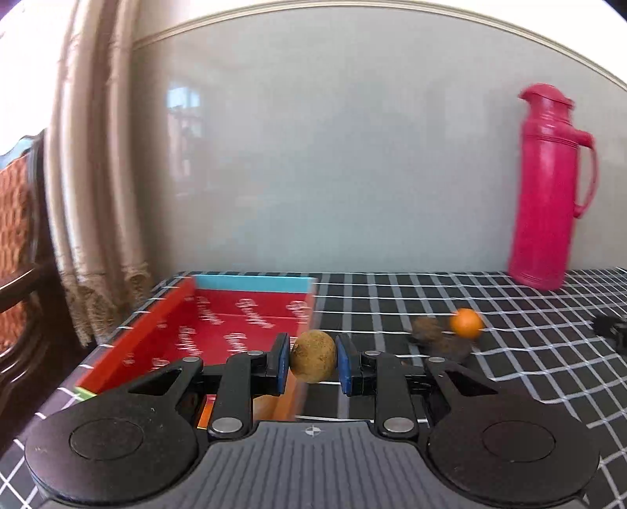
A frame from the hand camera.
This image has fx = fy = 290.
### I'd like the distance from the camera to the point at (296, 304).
376 mm from the camera.

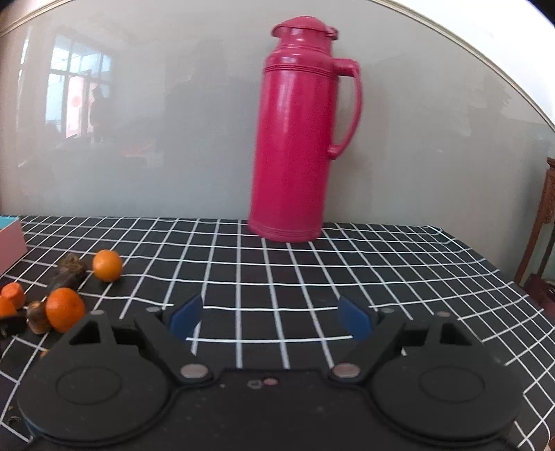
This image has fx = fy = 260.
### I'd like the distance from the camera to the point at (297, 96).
351 mm from the camera.

